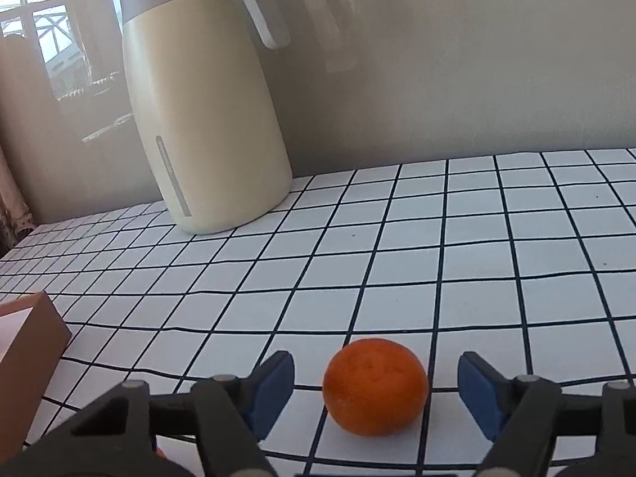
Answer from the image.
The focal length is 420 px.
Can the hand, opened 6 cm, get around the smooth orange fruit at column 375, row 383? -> Yes
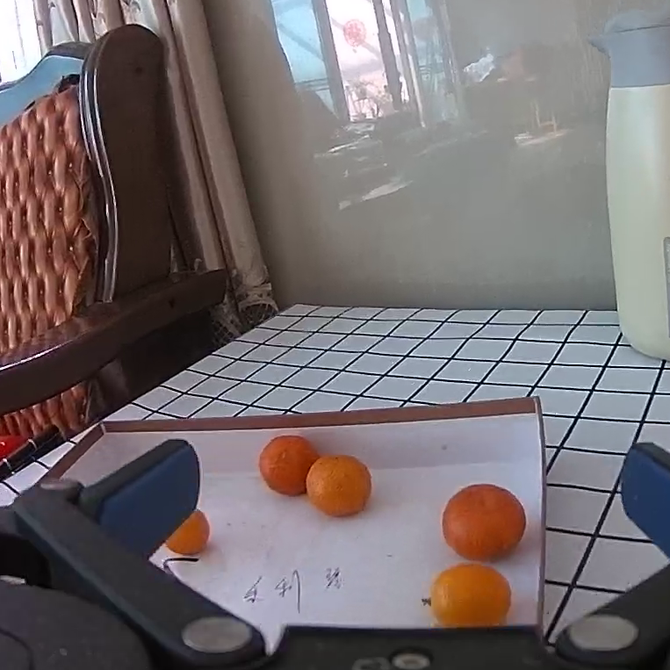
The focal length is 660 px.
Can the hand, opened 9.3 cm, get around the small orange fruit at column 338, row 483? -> Yes
